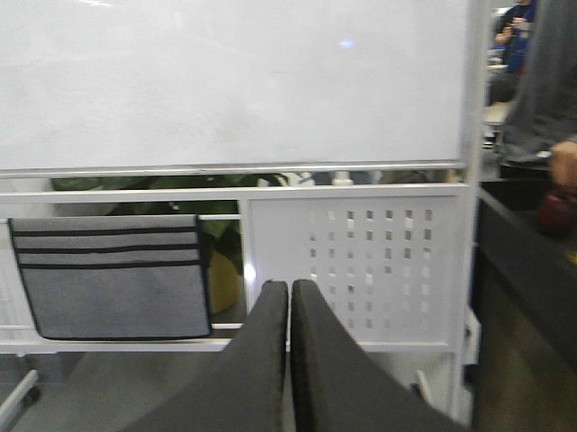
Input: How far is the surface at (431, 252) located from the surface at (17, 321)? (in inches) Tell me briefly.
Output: The surface at (431, 252) and the surface at (17, 321) are 37.7 in apart.
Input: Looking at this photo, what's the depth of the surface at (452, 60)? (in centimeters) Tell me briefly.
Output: From the lens, the surface at (452, 60) is about 81.4 cm away.
